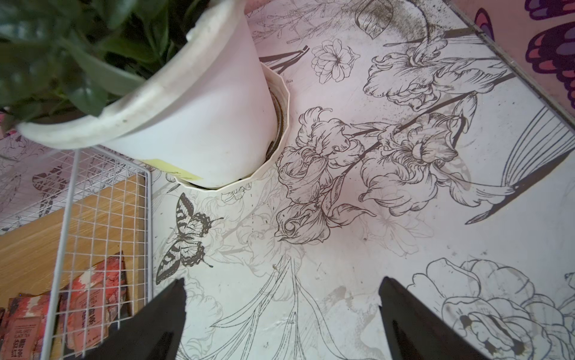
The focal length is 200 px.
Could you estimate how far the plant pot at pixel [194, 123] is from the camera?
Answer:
about 0.13 m
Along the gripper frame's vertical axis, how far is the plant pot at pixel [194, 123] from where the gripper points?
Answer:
up by 0.06 m
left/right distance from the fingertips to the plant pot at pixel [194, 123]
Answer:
left by 0.06 m
